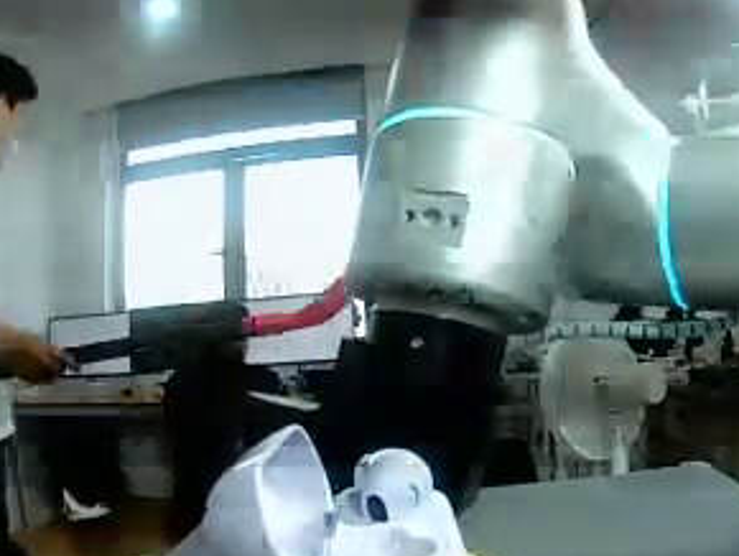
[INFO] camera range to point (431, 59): 232 millimetres
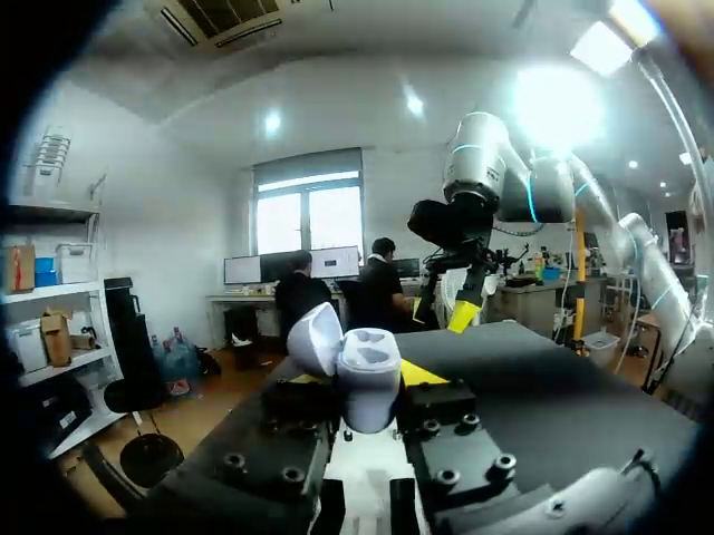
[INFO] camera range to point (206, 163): 2298 millimetres
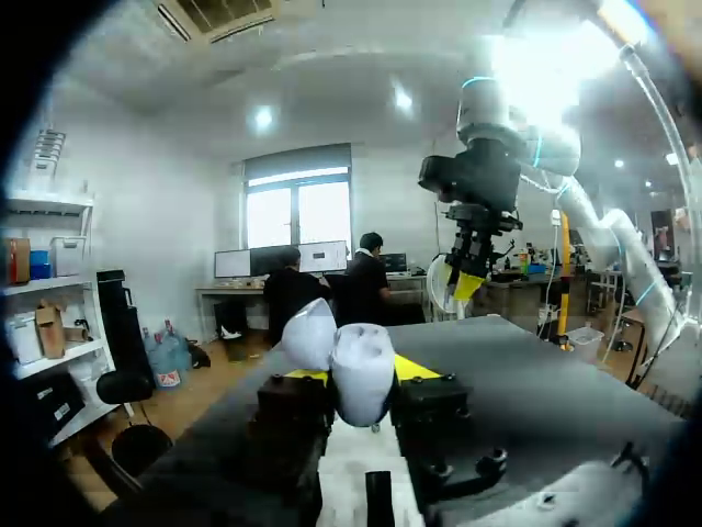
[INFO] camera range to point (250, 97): 1794 millimetres
